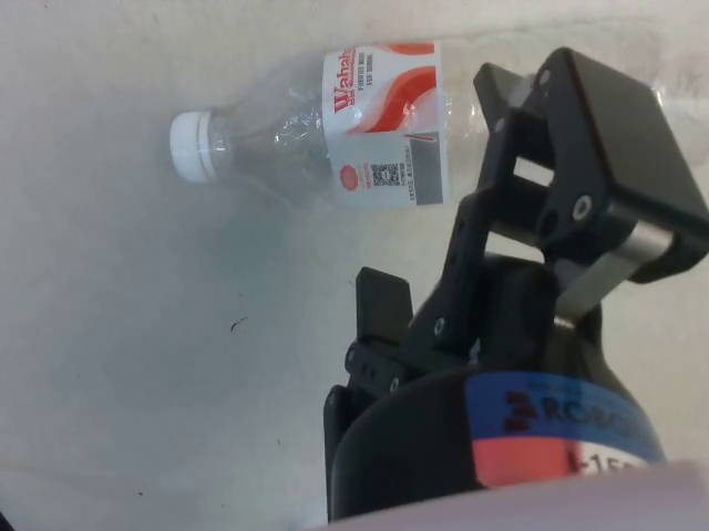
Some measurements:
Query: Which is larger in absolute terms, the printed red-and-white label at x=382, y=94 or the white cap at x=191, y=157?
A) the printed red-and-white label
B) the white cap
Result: A)
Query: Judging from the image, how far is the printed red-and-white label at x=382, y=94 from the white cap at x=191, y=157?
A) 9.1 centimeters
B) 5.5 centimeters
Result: A)
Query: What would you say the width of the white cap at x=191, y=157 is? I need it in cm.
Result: 1.7 centimeters
